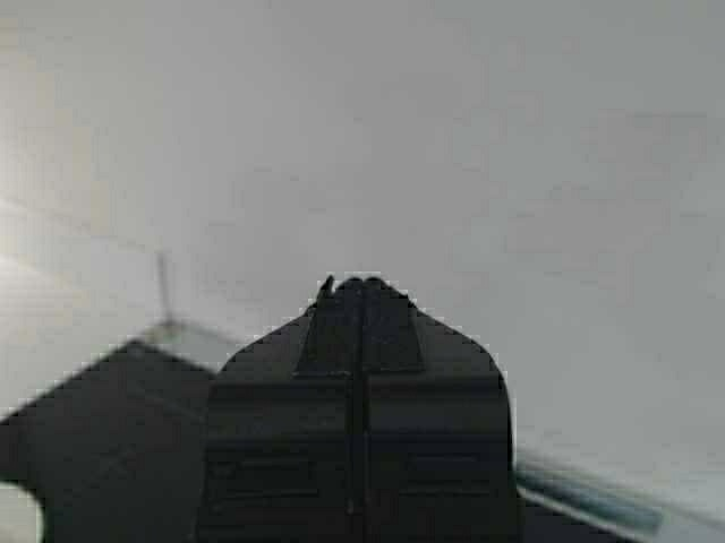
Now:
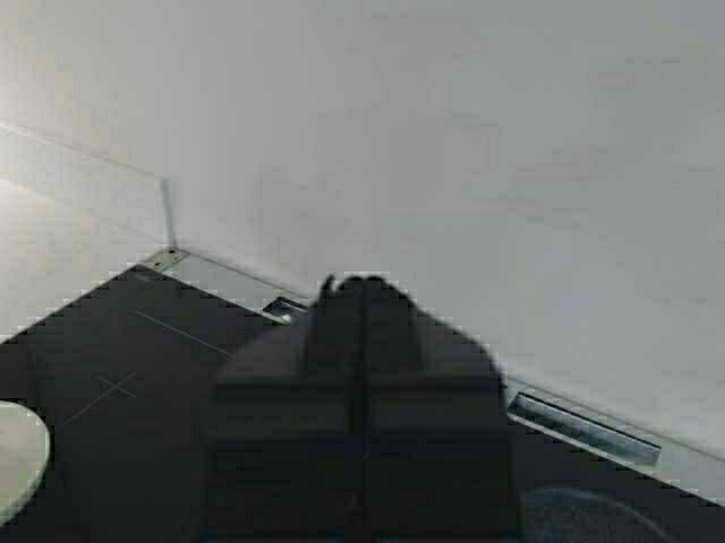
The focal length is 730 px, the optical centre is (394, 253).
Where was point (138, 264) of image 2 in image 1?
[136, 337]
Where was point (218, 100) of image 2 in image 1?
[216, 174]
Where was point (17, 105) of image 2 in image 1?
[17, 181]
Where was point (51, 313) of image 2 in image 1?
[51, 389]
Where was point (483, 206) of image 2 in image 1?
[480, 276]
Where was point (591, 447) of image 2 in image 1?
[597, 519]
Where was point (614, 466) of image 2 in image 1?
[623, 540]
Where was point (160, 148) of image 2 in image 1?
[158, 222]
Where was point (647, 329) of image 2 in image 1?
[649, 397]
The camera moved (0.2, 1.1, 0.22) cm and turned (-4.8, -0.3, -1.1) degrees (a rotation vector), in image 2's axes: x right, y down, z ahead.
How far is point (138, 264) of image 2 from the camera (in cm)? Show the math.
In image 1: (136, 337)
Lens distortion: small
Without the rotation = (136, 337) rotated by (4.8, 0.3, 1.1) degrees = (141, 271)
Parallax in y = 271 − 264 = 7 px, too small to triangulate
Depth by eye ≈ 100.2 cm
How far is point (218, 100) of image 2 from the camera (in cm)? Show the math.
In image 1: (216, 174)
Lens distortion: small
Without the rotation = (216, 174) rotated by (4.8, 0.3, 1.1) degrees = (220, 108)
Parallax in y = 108 − 100 = 8 px, too small to triangulate
Depth by eye ≈ 84.8 cm
